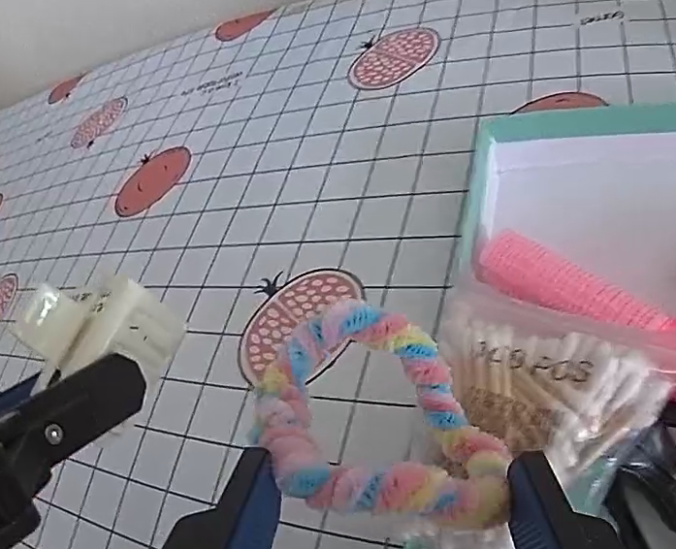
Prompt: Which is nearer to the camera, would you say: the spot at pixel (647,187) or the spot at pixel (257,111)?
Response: spot at pixel (647,187)

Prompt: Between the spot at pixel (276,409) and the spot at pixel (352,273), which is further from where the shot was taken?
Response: spot at pixel (352,273)

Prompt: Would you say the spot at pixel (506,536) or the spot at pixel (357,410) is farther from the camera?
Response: spot at pixel (357,410)

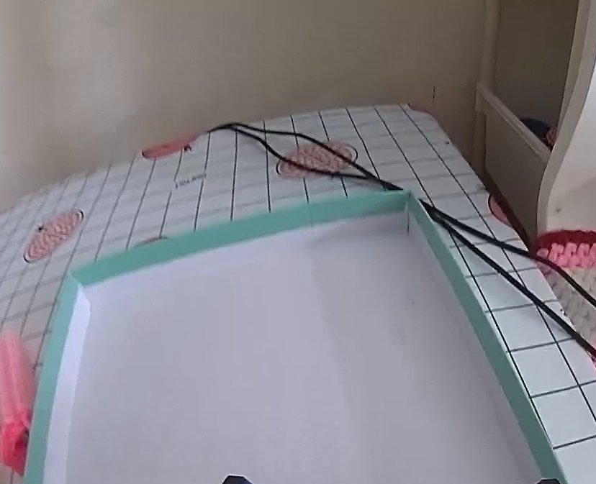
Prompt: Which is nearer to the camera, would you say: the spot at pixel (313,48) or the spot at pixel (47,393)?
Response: spot at pixel (47,393)

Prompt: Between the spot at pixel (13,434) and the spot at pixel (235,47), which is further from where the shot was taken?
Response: spot at pixel (235,47)

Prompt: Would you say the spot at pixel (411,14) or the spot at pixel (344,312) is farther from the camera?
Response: spot at pixel (411,14)

